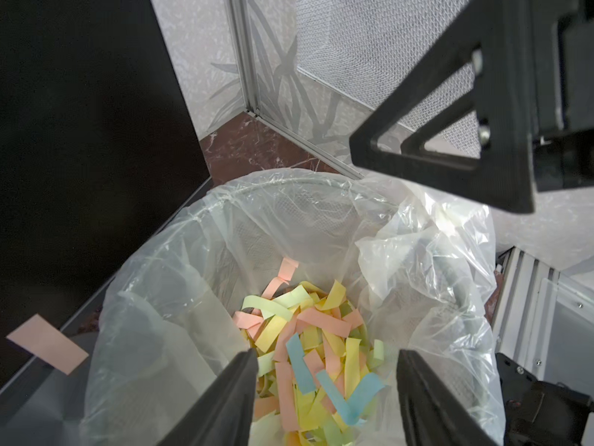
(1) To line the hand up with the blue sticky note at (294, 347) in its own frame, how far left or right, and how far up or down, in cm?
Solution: Go 4.1 cm left and 19.4 cm down.
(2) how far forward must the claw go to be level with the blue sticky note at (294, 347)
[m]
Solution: 0.158 m in the pointing direction.
